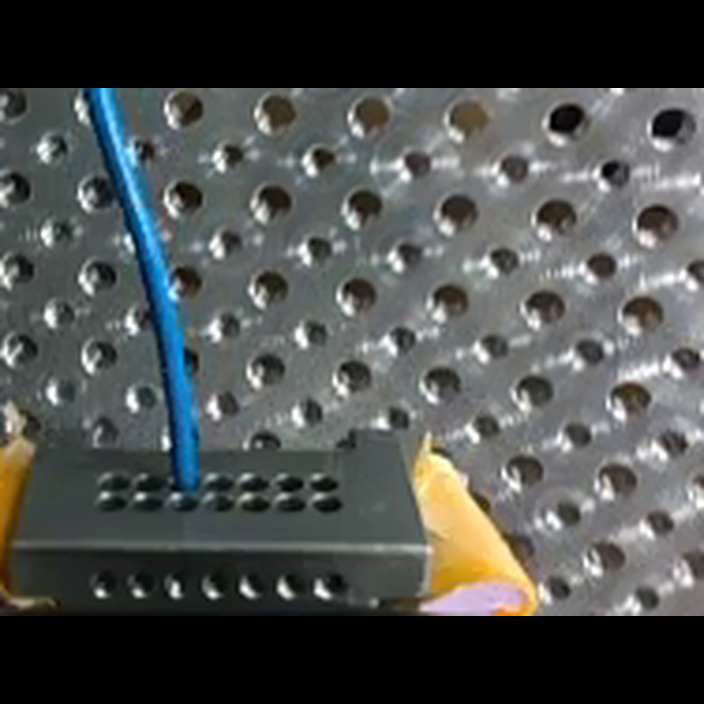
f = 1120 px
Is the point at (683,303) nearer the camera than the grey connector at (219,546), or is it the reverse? The grey connector at (219,546), I think.
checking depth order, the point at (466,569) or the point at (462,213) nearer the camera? The point at (466,569) is closer.
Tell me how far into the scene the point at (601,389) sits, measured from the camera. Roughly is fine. Depth: 10 in.
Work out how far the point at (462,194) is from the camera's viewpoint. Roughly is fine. The camera is 10 in from the point at (462,194).
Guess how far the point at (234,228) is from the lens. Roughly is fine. 10 in from the camera.
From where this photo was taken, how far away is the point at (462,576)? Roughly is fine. It's about 5 in away.
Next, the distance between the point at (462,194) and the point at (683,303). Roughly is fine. 2 in or so.
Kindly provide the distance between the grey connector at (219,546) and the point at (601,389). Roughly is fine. They're about 6 in apart.
